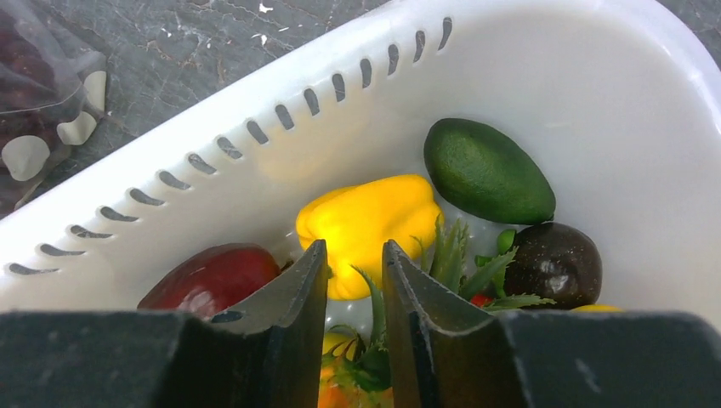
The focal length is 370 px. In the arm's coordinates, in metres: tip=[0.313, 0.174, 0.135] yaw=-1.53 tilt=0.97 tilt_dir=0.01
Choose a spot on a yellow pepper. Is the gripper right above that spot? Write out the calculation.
Yellow pepper: pixel (366, 214)
Spot straight below the gripper: (350, 243)
Gap right in the picture ≈ 0.010 m
Gap up in the picture ≈ 0.018 m
Picture right, in the arm's axes = (cos(yaw), sin(yaw)) = (cos(-1.53), sin(-1.53)) = (0.041, -0.999)
Picture up, in the arm's axes = (-sin(yaw), cos(yaw)) = (0.999, 0.041)
Move = gap right * picture right + gap up * picture up = 0.010 * (0.041, -0.999) + 0.018 * (0.999, 0.041) = (0.018, -0.009) m
Target = tip + move = (0.313, 0.174) + (0.018, -0.009) = (0.331, 0.165) m
Distance to move = sqrt(0.018^2 + (-0.009)^2) = 0.02012 m
Lined up (within 0.02 m)? 0.02012 >= 0.02, so no
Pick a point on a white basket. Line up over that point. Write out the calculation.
White basket: pixel (587, 74)
Spot straight below the gripper: (350, 243)
Gap right in the picture ≈ 0.102 m
Gap up in the picture ≈ 0.076 m
Picture right, in the arm's axes = (cos(yaw), sin(yaw)) = (cos(-1.53), sin(-1.53)) = (0.041, -0.999)
Picture up, in the arm's axes = (-sin(yaw), cos(yaw)) = (0.999, 0.041)
Move = gap right * picture right + gap up * picture up = 0.102 * (0.041, -0.999) + 0.076 * (0.999, 0.041) = (0.080, -0.099) m
Target = tip + move = (0.313, 0.174) + (0.080, -0.099) = (0.393, 0.075) m
Distance to move = sqrt(0.080^2 + (-0.099)^2) = 0.127 m
Lined up before moving (within 0.02 m)? 0.127 >= 0.02, so no
